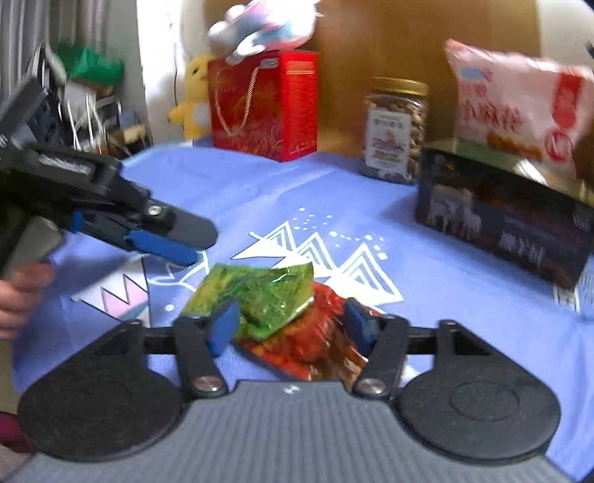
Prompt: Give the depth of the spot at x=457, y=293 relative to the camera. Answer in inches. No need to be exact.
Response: 7

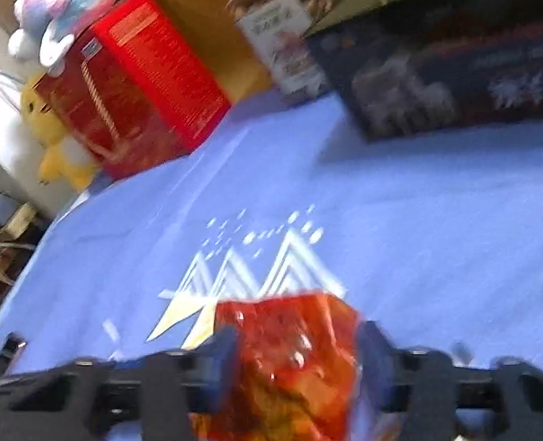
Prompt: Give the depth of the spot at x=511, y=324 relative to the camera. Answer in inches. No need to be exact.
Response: 5

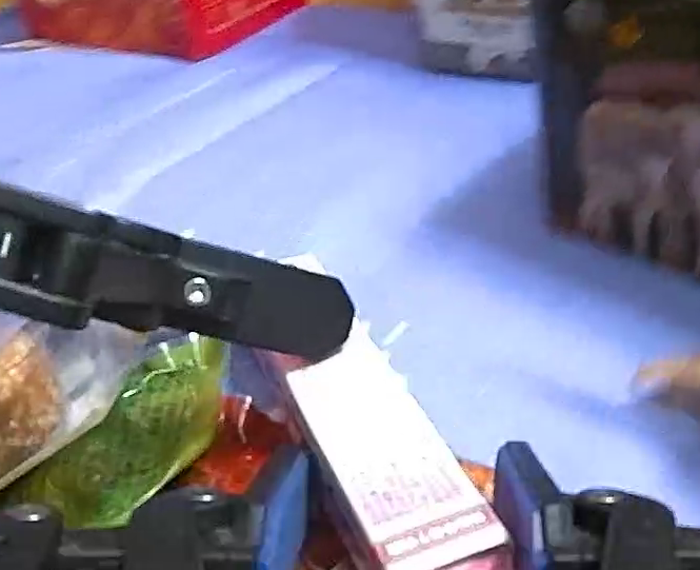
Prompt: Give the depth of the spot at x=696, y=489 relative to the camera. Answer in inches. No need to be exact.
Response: 6

